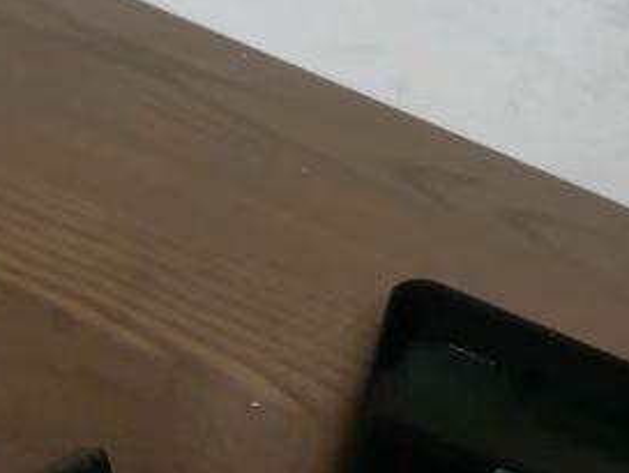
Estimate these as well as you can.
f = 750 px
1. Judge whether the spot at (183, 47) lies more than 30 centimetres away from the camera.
yes
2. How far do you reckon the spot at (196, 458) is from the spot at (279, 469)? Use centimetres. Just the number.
3.2
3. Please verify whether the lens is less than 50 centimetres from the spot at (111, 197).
yes
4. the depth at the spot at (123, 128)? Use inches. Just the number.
18.1
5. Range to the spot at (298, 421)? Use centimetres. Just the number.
31.9
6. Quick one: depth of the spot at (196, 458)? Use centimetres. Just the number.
29.1
